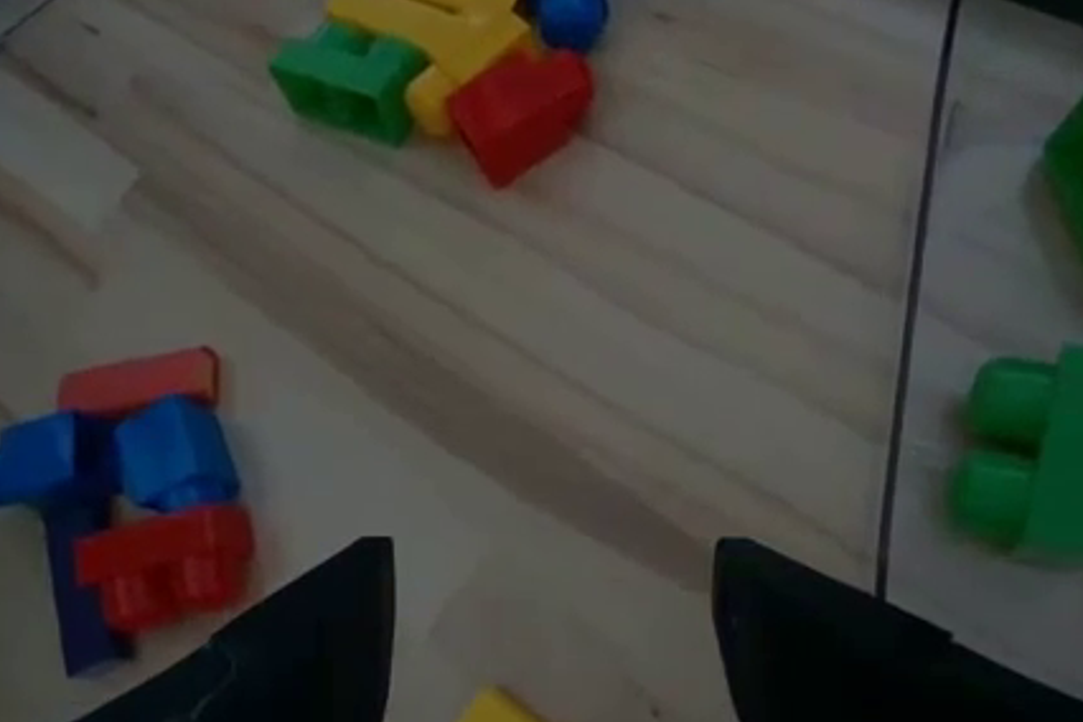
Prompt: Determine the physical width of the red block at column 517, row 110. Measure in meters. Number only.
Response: 0.042

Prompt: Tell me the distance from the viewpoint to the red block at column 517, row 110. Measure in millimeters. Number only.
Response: 336

